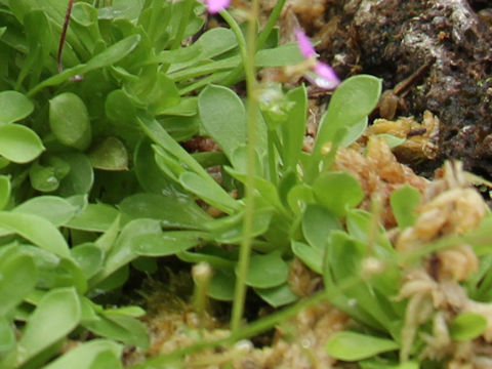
Would the green stem located at (251,157) be more than 7 cm from the camera in this shot?
(A) No (B) Yes
B
Looking at this photo, what's the depth of the pink petal located at (304,44)?
(A) 11 cm (B) 18 cm
B
Could you estimate how far the green leaf located at (93,63) is from the camera?
(A) 11 cm (B) 20 cm
B
How far is the green leaf located at (93,63) located from the pink petal located at (304,44)?
(A) 4 cm (B) 2 cm
A
Quick check: how far is the small round leaf located at (70,121) from point (59,176)?
1 cm
Estimate the distance from the camera to the small round leaf located at (70,121).
(A) 21 cm (B) 10 cm
A
